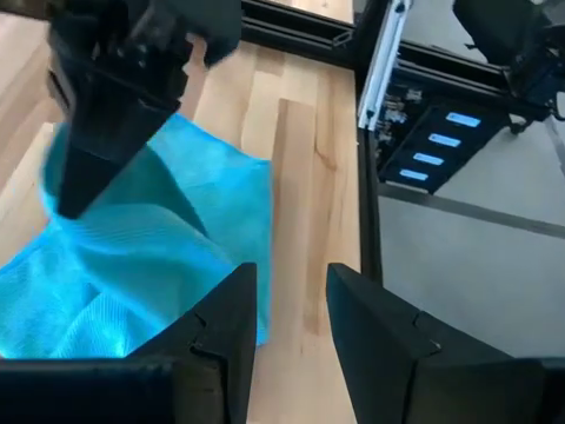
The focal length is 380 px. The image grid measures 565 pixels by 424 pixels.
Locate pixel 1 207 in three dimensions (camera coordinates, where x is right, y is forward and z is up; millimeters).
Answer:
(-230, 298, 3)

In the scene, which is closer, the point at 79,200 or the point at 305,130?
the point at 79,200

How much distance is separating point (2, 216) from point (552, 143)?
2.566 m

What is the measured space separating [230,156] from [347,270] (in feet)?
0.976

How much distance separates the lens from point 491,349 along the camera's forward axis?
6.2 cm

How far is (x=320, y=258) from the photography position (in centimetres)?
35.3

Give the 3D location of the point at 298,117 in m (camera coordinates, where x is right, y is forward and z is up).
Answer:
(0.018, 0.446, 0.110)

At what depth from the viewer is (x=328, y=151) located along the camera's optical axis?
0.429 metres

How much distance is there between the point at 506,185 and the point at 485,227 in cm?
33.7

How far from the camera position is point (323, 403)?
287mm

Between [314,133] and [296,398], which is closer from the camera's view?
[296,398]

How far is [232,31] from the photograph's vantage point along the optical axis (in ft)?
0.615

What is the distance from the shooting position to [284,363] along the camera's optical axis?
0.294m

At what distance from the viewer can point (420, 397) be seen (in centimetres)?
5.9

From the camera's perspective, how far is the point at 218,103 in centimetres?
42.5

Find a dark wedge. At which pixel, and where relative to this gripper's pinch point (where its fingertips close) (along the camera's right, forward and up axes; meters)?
(101, 154), offset (-0.103, 0.093, 0.051)

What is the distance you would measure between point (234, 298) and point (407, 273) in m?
1.453
